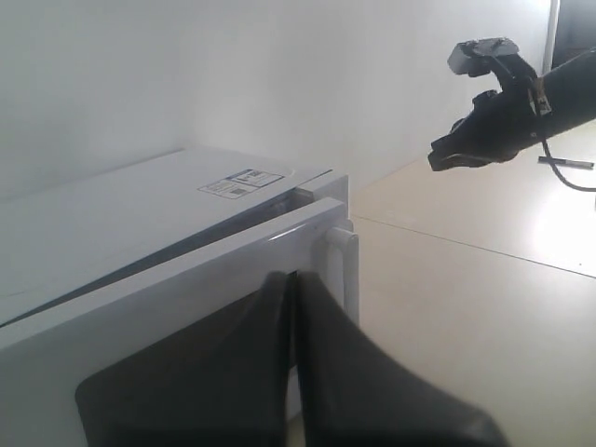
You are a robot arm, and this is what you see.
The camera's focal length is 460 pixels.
How far is the surface at (546, 210) from where the picture was taken?
1016 mm.
Which is nearer to us in this shot, the surface at (133, 372) or the surface at (359, 166)?
The surface at (133, 372).
distance camera the surface at (559, 401)
533 mm.
what depth is the surface at (399, 257) at
871 mm.
What's the depth to the surface at (94, 217)?
483 mm.
